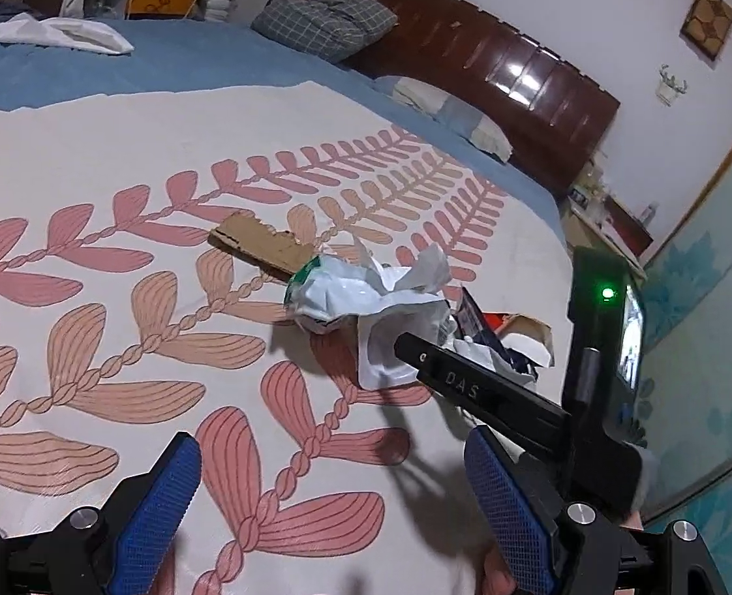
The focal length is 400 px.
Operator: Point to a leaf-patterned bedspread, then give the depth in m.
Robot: (70, 282), 0.223 m
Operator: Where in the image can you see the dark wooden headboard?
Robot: (494, 67)
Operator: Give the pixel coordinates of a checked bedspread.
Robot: no checked bedspread in this image
